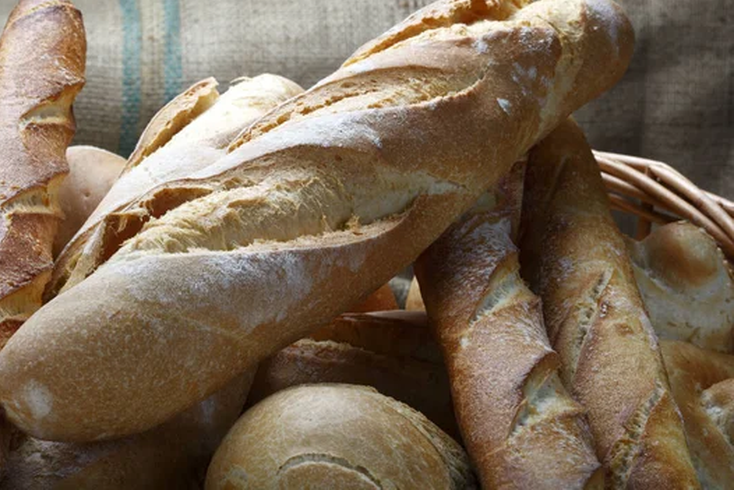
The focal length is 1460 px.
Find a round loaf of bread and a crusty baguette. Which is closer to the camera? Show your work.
Round loaf of bread: pixel (84, 187), depth ≈ 86.9 cm
Crusty baguette: pixel (309, 211), depth ≈ 73.5 cm
Depths: 73.5 < 86.9
Answer: crusty baguette
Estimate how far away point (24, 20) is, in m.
0.883
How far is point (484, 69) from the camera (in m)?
0.798
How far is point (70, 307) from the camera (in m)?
0.673
